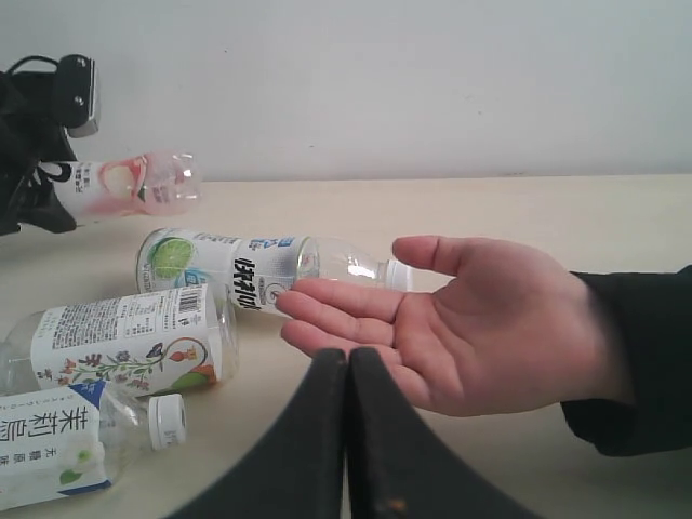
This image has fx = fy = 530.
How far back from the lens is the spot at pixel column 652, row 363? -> Close to 21.2 cm.
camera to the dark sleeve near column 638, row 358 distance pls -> 21.4 cm.
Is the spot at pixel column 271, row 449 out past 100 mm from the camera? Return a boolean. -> false
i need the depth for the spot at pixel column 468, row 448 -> 33.6 cm or so.
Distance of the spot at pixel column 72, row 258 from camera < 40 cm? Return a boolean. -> false
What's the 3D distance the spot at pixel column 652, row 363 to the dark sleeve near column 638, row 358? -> Best guess: 0.5 cm.
